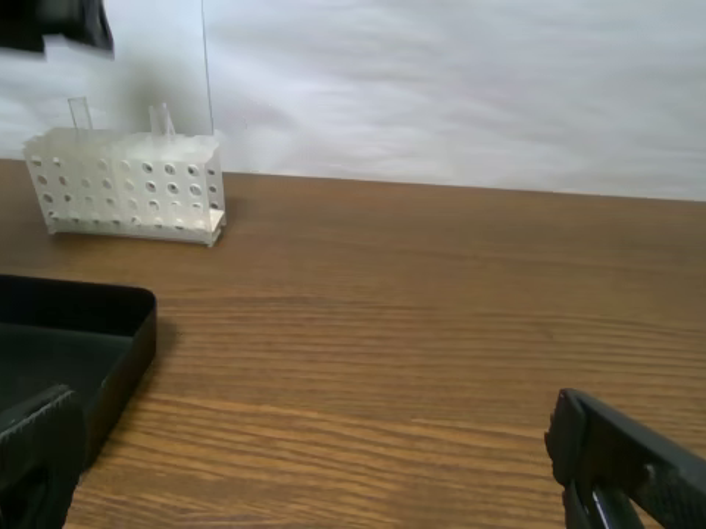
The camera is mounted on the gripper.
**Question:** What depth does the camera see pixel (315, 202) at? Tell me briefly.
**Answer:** From the lens, pixel (315, 202) is about 57.1 centimetres away.

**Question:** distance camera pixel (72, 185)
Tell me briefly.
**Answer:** Pixel (72, 185) sits 44.4 centimetres from the camera.

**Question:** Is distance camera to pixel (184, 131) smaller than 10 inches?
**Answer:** No.

